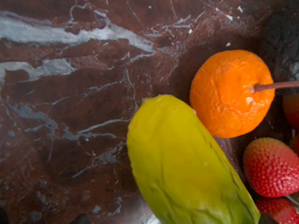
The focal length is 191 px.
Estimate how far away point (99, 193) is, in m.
0.11
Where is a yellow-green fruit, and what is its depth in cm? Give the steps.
Location: (182, 171)
Edges: (160, 221), (235, 171)
Apparent size = sqrt((235 - 160)^2 + (221 - 171)^2) = 90 px
True size ≈ 4.2 cm
Depth = focal length * true size / apparent size = 191 * 4.2 / 90 = 8.9 cm
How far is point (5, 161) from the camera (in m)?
0.09
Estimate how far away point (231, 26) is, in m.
0.14
